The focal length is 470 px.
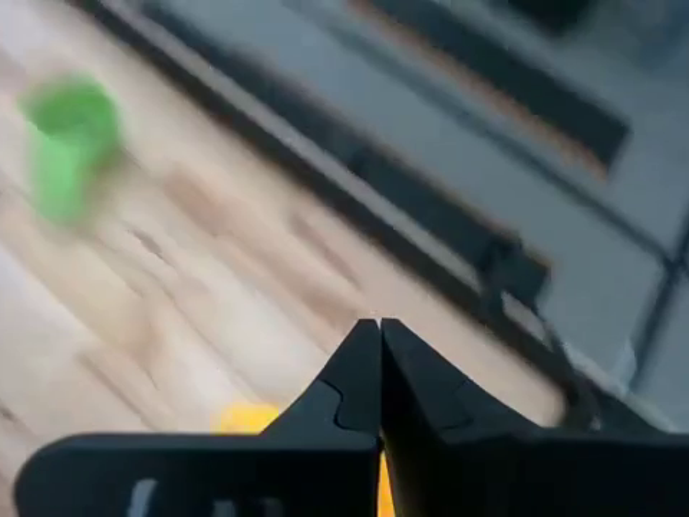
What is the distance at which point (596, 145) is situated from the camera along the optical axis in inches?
75.65

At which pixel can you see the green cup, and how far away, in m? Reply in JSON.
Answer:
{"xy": [69, 135], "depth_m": 0.407}

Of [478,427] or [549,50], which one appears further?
[549,50]

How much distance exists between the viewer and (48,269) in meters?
0.367

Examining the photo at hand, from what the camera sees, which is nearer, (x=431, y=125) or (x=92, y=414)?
(x=92, y=414)

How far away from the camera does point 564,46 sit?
2.118m

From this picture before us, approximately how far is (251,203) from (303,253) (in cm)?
7.2

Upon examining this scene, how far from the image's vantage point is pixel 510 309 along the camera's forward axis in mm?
434

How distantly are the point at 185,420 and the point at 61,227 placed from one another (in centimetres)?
19.9

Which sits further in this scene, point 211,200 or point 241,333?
point 211,200

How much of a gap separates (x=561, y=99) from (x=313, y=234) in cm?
193.4

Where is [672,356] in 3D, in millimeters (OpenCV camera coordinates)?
(1060, 319, 1530)

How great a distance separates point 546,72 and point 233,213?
2.041 m

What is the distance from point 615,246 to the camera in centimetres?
170.6

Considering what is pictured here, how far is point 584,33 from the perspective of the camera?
2.193 m

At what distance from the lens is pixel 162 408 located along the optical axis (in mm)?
335

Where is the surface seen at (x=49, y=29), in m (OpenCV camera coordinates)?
(-0.327, -0.253, 0.504)

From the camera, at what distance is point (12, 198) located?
1.281 ft
